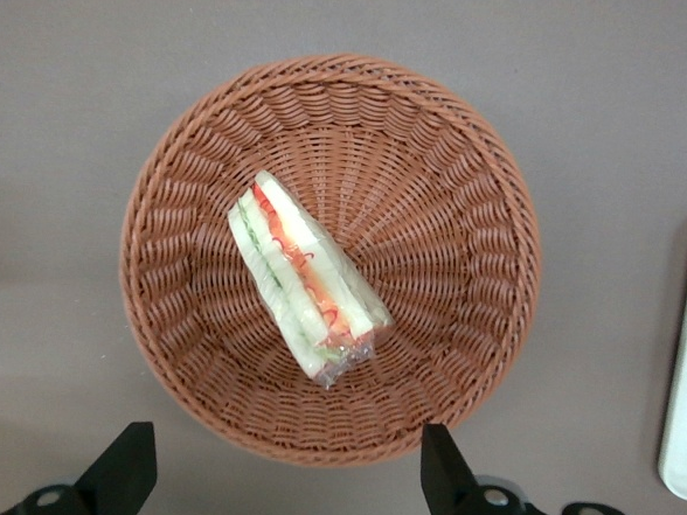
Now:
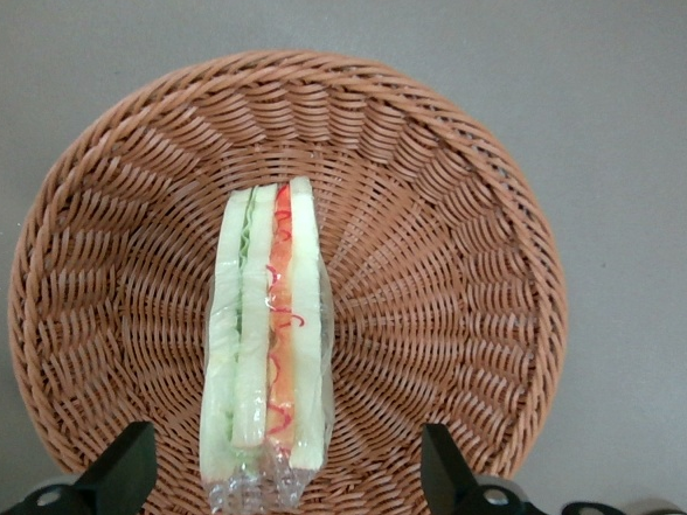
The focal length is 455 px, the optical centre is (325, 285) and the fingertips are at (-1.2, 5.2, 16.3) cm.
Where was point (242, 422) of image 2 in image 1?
[310, 330]
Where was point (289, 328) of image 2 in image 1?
[306, 263]
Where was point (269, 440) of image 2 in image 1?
[332, 331]
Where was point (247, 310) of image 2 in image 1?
[277, 271]
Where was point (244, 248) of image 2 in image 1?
[254, 238]
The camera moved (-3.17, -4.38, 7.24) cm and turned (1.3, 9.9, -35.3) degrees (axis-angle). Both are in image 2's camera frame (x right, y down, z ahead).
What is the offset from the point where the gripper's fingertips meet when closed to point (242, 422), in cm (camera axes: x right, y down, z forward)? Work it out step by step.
Same point in image 1: (310, 330)
Lens distortion: small
Corrected for the turn = (310, 330) rotated by (-1.3, -9.9, 35.3) degrees = (208, 300)
Parallax in y = 300 − 422 = -122 px
Pixels from centre = 300 − 285 = 15 px
Depth = (focal length × move down − pixels from centre × move ahead) / parallax = (455 × (-4.38) − 15 × 7.24) / (-122) = (-1992.9 − 108.6) / (-122) = -2101.5 / (-122) = 17.2 cm
Right of the camera = (x − centre x) × depth / focal length = (242 − 325) × 17.2 / 455 = -3.1 cm
Down from the camera = (y − centre y) × depth / focal length = (422 − 285) × 17.2 / 455 = 5.2 cm
From the fingertips = (right, down, depth) − fingertips = (-3.1, 5.2, 17.2) − (-1.2, 5.2, 16.3) = (-1.9, 0.0, 0.9) cm
Would the fingertips close on that exact spot? maybe
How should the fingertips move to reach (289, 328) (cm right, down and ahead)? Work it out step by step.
Same point in image 1: (306, 263)
Lens distortion: small
Corrected for the turn = (306, 263) rotated by (-1.3, -9.9, 35.3) degrees = (245, 242)
Parallax in y = 242 − 328 = -86 px
Pixels from centre = 242 − 285 = -43 px
Depth = (focal length × move down − pixels from centre × move ahead) / parallax = (455 × (-4.38) − (-43) × 7.24) / (-86) = (-1992.9 − (-311.32)) / (-86) = -1681.58 / (-86) = 19.6 cm
Right of the camera = (x − centre x) × depth / focal length = (289 − 325) × 19.6 / 455 = -1.6 cm
Down from the camera = (y − centre y) × depth / focal length = (328 − 285) × 19.6 / 455 = 1.9 cm
From the fingertips = (right, down, depth) − fingertips = (-1.6, 1.9, 19.6) − (-1.2, 5.2, 16.3) = (-0.4, -3.3, 3.3) cm
Would the fingertips close on that exact spot? no
